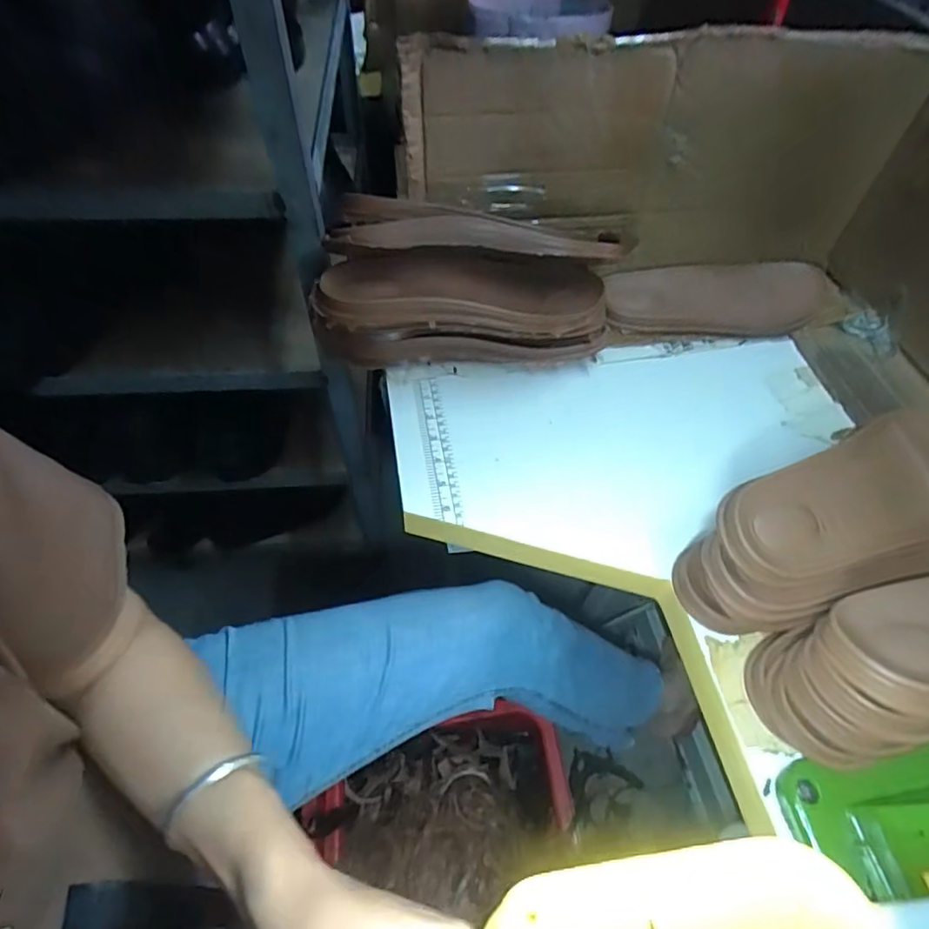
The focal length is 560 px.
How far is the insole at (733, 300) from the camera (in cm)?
62.9
